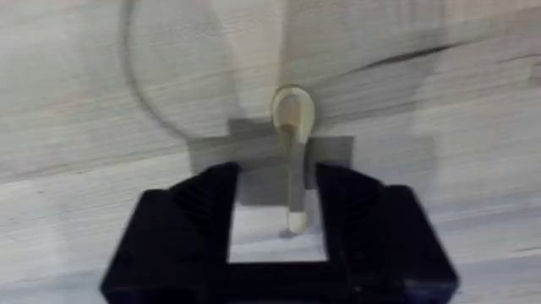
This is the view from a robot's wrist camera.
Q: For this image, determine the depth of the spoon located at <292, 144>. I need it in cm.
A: 19.5 cm
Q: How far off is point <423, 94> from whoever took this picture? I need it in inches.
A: 7.2 in
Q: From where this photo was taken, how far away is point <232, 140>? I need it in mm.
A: 197 mm
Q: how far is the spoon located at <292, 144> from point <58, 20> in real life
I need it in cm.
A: 14.6 cm
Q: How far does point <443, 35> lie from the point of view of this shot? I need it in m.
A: 0.167 m
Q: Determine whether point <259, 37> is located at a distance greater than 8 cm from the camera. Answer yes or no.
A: yes
